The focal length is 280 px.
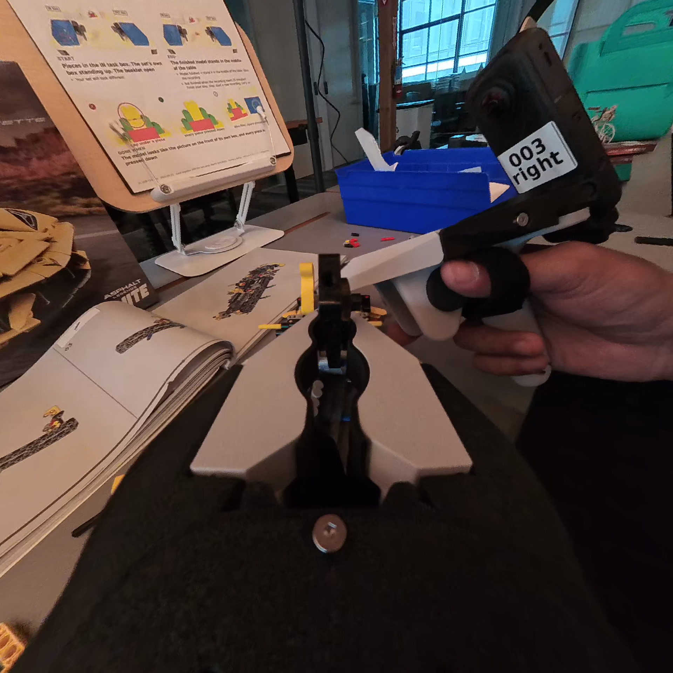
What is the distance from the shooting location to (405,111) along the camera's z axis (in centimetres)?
448.7

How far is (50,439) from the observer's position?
0.793 ft

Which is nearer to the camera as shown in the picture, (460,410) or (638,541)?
(460,410)

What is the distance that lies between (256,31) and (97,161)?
4803 mm

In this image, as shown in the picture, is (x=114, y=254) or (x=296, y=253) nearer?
(x=114, y=254)

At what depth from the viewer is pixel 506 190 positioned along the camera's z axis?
522 millimetres

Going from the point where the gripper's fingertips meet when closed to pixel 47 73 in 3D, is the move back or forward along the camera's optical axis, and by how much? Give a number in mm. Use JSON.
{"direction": "forward", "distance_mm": 171}

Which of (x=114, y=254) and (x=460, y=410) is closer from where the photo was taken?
(x=460, y=410)

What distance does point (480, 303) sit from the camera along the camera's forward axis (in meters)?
0.153

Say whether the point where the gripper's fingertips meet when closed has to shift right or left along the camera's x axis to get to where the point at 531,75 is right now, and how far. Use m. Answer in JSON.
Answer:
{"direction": "right", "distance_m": 0.103}

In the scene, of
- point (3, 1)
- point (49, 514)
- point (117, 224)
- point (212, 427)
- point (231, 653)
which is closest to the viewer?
point (231, 653)

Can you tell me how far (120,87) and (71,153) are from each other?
0.439ft

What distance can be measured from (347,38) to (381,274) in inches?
257.47

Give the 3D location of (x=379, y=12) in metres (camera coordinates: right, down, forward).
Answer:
(0.510, -3.821, 3.329)

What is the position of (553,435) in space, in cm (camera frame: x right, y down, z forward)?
(13.7, 6.2, 17.8)

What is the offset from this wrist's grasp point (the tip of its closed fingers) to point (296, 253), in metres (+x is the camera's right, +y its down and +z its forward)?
(-0.070, -0.132, 0.347)

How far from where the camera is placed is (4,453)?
0.780 feet

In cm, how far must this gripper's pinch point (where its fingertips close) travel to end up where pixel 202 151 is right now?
43.2

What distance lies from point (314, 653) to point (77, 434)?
0.984 feet

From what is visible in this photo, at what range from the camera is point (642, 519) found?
0.139 m

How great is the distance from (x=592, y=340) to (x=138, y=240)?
296.6cm

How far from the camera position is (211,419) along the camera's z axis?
7.5 cm

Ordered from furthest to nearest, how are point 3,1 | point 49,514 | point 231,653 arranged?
point 3,1 > point 49,514 > point 231,653

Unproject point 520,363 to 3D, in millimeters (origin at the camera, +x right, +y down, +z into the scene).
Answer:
(115, 17, 176)

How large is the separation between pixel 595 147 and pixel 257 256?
0.456 m

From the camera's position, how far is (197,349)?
0.854 ft

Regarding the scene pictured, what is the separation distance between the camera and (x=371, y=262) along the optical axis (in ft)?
0.474
